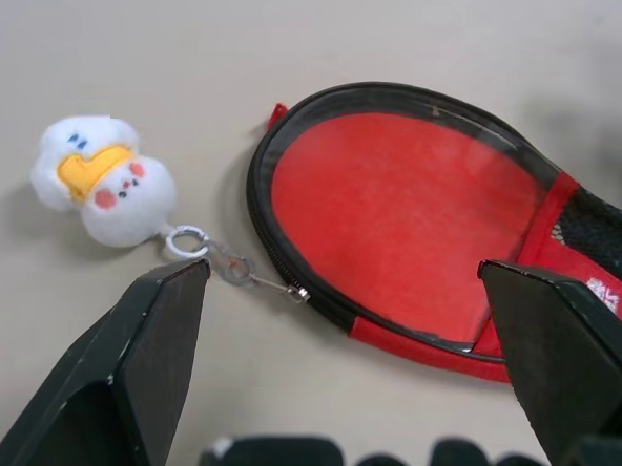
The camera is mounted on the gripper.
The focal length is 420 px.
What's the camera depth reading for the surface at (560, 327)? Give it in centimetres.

It's 7.0 cm away.

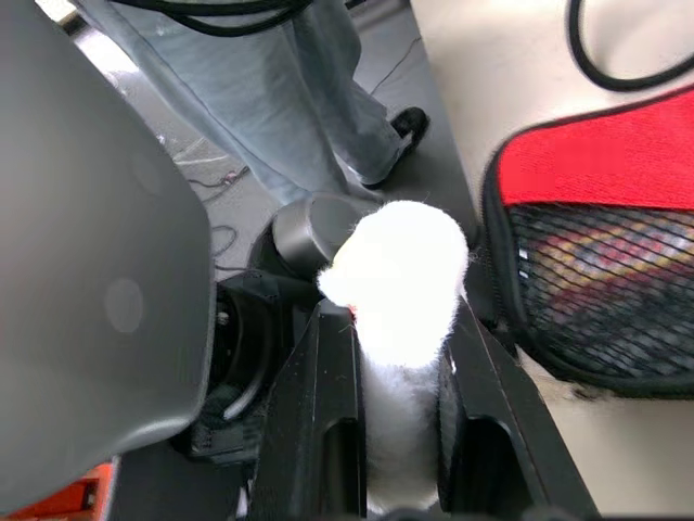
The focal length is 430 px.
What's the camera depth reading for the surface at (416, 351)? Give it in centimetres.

It's 7.0 cm away.

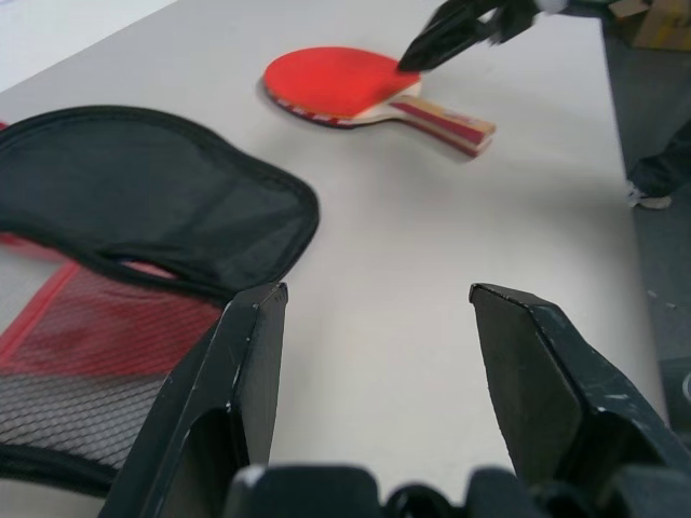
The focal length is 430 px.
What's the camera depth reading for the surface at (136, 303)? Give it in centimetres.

It's 24.9 cm away.

